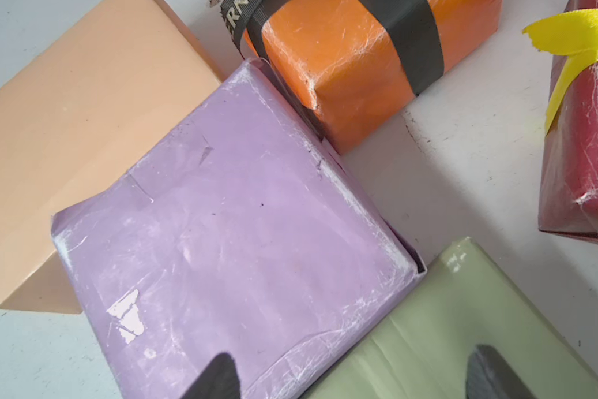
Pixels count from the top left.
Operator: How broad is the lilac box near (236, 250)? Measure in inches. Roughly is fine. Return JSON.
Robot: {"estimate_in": 5}
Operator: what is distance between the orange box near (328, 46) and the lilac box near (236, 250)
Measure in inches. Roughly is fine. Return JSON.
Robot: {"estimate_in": 4}
